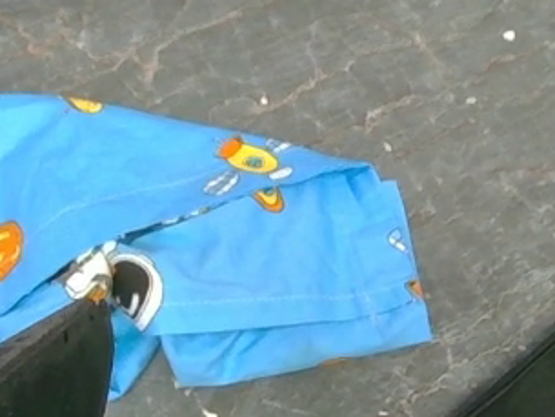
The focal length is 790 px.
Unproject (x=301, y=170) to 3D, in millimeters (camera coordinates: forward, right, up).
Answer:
(428, 14, 21)

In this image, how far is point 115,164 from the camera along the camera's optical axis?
42.6 centimetres

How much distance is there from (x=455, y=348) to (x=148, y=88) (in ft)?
0.778

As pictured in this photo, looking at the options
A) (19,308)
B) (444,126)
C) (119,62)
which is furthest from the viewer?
(119,62)

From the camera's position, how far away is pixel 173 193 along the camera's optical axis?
0.416m

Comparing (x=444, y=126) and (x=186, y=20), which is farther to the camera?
(x=186, y=20)

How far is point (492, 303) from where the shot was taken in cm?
40.7

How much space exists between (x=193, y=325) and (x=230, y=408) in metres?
0.053

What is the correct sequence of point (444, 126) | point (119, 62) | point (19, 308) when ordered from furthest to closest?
point (119, 62), point (444, 126), point (19, 308)

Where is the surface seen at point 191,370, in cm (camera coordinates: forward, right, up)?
(38.4, -4.0, -7.8)

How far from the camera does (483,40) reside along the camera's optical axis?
48.0 centimetres

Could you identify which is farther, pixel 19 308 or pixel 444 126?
pixel 444 126

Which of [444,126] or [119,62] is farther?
[119,62]

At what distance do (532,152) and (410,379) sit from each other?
0.152m

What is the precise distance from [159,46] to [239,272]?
176 millimetres

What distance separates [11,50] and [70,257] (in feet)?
0.583

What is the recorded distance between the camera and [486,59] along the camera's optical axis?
0.473 metres

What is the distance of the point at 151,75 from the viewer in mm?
487

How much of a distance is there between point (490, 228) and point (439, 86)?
0.096 m

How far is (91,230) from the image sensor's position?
0.396 metres

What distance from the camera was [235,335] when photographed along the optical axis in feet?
1.269

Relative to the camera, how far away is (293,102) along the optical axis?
47.1 cm

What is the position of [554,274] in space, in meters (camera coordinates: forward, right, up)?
(0.411, 0.149, -0.035)
